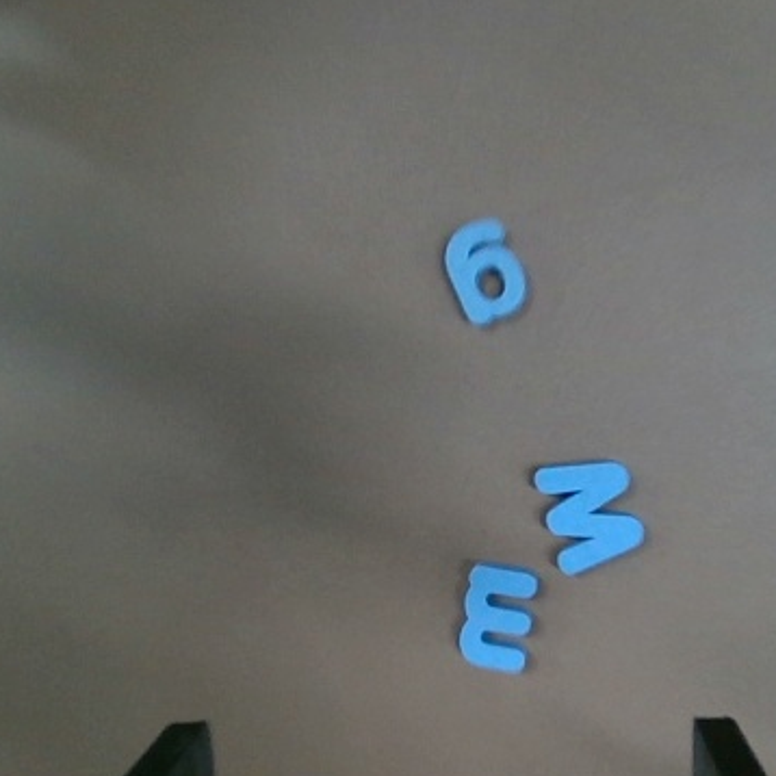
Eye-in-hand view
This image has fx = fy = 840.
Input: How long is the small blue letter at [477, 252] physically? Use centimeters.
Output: 3.4 cm
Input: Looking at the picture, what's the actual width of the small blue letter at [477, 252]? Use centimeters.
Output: 2.4 cm
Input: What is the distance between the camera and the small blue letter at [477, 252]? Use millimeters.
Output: 289 mm
